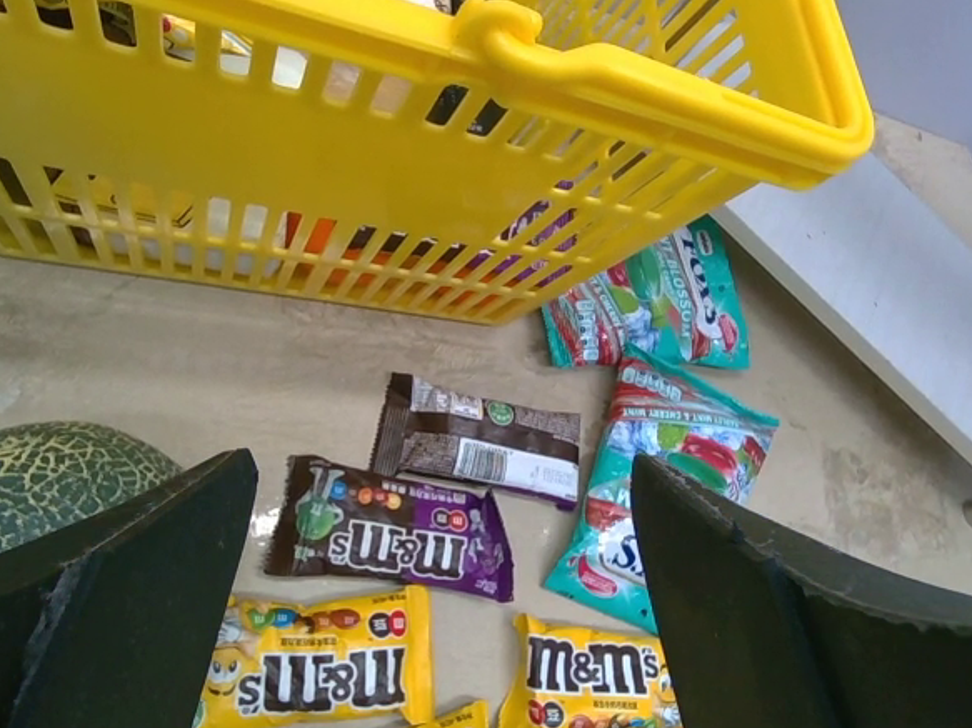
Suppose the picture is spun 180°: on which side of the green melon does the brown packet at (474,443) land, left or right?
left
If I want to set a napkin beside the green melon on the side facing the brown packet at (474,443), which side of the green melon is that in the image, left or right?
right
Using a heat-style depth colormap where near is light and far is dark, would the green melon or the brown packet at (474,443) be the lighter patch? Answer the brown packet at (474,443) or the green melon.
the green melon
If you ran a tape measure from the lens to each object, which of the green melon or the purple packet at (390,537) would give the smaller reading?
the green melon
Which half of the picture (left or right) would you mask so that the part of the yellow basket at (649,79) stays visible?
left
